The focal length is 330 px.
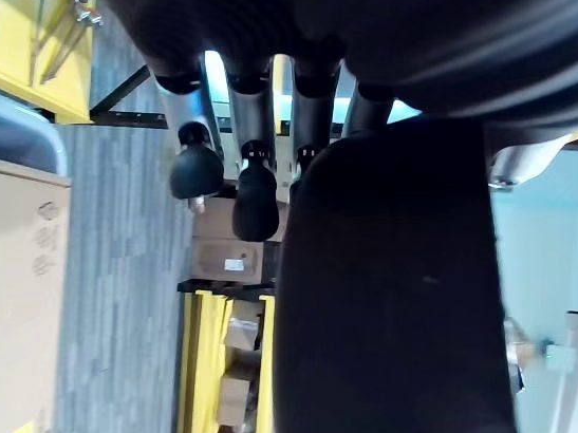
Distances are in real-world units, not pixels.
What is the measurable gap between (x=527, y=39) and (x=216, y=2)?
2.25 inches

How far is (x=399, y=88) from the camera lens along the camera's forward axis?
0.229 ft

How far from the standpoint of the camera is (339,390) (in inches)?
2.77

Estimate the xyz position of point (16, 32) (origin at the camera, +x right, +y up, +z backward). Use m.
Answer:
(-0.498, 0.336, -0.615)

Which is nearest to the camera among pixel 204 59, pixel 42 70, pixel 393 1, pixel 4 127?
pixel 393 1

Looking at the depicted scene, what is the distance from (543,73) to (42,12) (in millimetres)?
890

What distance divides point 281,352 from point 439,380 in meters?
0.03

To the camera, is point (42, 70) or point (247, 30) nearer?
point (247, 30)

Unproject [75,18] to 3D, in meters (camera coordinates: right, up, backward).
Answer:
(-0.468, 0.432, -0.747)

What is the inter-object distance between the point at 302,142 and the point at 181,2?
0.06 metres

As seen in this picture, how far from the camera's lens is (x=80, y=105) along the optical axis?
31.13 inches

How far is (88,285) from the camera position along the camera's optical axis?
116.7 cm

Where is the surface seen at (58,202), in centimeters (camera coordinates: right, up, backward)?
(-25.8, 1.6, -36.7)

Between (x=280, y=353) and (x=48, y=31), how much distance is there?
87.6cm

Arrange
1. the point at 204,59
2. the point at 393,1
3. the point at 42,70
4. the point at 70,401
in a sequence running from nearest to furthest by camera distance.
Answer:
the point at 393,1
the point at 204,59
the point at 42,70
the point at 70,401

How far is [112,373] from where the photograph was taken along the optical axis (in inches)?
53.77

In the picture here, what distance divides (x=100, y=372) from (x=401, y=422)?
5.140ft

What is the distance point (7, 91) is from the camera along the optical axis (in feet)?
2.08

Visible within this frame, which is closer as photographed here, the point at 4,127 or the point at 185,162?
the point at 185,162

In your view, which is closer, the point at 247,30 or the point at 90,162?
the point at 247,30

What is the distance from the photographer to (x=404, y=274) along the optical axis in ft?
0.21

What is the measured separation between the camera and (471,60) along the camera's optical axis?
5.9cm

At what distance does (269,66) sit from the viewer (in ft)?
0.32
